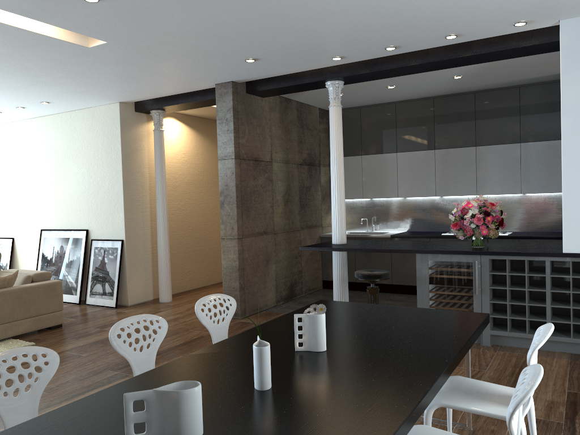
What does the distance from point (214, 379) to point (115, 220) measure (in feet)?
19.1

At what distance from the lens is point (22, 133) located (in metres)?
8.54

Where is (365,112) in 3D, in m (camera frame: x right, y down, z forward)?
(1.23, -1.71, 8.23)

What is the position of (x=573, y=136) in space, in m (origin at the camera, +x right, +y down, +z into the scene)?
(2.50, -0.72, 4.42)

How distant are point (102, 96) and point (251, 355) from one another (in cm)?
556

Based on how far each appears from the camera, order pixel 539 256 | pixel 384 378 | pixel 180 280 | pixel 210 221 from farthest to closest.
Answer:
pixel 210 221 → pixel 180 280 → pixel 539 256 → pixel 384 378

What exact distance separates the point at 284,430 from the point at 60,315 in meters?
5.37

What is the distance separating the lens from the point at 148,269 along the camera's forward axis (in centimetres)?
775

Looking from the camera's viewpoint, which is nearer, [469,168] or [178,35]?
[178,35]

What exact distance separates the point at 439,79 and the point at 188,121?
13.8ft

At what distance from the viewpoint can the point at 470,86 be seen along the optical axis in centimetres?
707

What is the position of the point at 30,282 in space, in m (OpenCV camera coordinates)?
(-3.14, 0.79, 6.08)

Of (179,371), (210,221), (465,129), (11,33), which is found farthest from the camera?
(210,221)

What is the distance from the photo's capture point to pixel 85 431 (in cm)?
170

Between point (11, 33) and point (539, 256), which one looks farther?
point (539, 256)

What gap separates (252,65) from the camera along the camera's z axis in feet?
18.4

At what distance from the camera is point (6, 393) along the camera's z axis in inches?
160

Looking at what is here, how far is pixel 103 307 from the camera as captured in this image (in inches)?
292

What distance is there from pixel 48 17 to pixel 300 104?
430 centimetres

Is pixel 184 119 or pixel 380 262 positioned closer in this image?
pixel 380 262

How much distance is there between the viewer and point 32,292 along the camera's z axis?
5887mm

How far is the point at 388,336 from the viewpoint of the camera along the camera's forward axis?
8.95ft

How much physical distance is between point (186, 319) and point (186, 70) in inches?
121
